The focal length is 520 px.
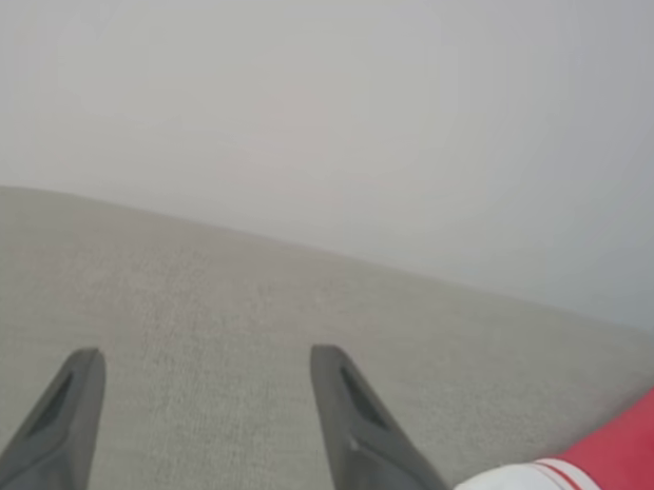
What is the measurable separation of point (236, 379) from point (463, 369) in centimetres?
15.5

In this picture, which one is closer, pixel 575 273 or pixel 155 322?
pixel 155 322

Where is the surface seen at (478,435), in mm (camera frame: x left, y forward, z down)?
(-83, 308, 108)

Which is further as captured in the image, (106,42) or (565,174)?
(565,174)

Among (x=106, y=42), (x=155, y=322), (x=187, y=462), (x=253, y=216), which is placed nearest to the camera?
(x=187, y=462)

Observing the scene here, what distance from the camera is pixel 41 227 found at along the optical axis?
1.264ft

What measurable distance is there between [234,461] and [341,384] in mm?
177

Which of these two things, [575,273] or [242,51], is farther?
[575,273]

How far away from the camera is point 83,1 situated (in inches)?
21.86

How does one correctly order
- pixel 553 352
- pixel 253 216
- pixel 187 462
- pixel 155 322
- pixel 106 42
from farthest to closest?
pixel 253 216 > pixel 106 42 > pixel 553 352 > pixel 155 322 > pixel 187 462

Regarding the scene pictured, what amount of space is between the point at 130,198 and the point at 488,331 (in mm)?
481

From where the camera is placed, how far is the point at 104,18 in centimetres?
56.7

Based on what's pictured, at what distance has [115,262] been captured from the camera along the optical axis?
0.364m

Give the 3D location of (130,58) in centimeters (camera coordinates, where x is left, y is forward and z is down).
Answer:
(23.1, 59.0, -22.3)

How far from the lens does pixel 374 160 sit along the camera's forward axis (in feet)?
2.240

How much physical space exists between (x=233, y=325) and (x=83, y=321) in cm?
9.6

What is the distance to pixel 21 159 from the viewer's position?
2.090 ft

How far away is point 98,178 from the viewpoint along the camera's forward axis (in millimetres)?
659

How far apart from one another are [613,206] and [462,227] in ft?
0.603

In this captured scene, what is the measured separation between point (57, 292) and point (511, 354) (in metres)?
0.318

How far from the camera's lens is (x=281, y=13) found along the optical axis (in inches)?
22.99

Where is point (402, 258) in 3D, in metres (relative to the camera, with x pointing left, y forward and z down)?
(-0.099, 0.754, 0.020)

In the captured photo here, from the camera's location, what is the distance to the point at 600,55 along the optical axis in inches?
25.32
